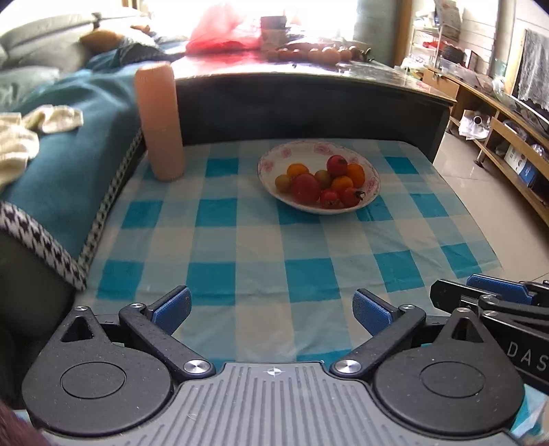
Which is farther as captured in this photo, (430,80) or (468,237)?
(430,80)

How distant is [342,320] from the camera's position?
248 millimetres

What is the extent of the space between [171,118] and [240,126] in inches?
6.31

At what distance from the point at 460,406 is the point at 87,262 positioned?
0.35m

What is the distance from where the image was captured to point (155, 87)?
279mm

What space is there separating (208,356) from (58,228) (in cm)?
20.9

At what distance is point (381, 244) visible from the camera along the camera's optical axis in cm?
31.8

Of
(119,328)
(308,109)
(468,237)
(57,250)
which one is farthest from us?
(308,109)

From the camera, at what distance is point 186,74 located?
379 mm

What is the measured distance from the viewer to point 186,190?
381 millimetres

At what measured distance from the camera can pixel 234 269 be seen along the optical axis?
0.947 ft

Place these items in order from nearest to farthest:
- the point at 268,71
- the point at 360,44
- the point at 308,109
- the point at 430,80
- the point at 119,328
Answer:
the point at 119,328, the point at 268,71, the point at 308,109, the point at 360,44, the point at 430,80

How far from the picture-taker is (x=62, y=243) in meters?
0.21

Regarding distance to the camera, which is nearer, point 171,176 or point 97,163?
point 97,163

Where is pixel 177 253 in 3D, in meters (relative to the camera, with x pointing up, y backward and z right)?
(-0.026, -0.299, -0.119)

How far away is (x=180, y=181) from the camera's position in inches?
15.61

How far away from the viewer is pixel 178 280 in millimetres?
272

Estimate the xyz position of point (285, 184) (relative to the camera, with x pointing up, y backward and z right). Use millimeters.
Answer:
(65, -354, 17)

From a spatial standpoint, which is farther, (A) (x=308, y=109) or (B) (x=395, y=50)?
(B) (x=395, y=50)

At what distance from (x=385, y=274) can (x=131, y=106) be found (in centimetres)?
48.7

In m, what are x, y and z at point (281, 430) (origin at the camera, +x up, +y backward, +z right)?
(-0.040, -0.040, 0.001)

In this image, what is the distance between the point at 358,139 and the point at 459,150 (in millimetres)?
1260

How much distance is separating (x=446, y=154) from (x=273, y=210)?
1.35m
